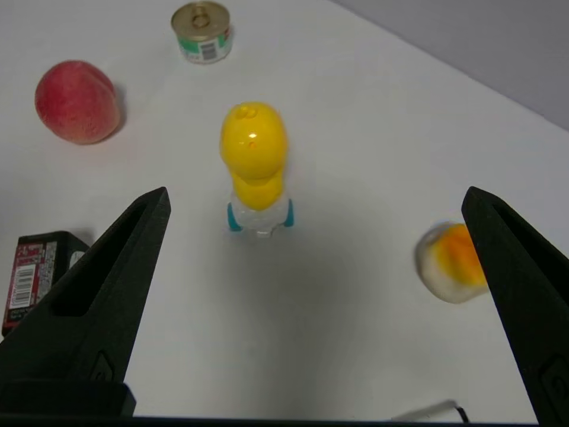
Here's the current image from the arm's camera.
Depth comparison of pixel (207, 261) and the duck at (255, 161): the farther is pixel (207, 261).
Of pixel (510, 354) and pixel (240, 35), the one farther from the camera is pixel (240, 35).
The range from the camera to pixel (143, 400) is 282 mm.
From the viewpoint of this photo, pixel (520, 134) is 405 mm away.
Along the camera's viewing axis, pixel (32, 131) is 403 mm out.
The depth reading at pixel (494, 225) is 98 mm.
